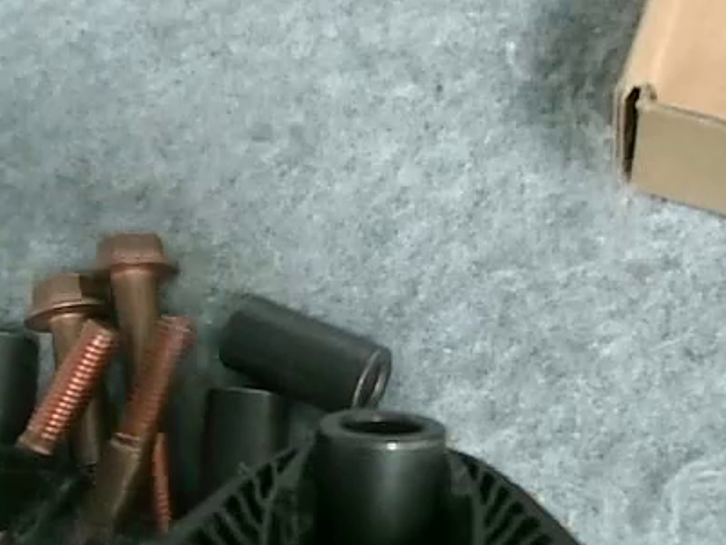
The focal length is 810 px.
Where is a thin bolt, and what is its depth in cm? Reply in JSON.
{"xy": [84, 366], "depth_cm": 17.2}
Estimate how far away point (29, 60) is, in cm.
21.8
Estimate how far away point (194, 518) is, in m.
0.105
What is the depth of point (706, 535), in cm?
15.7
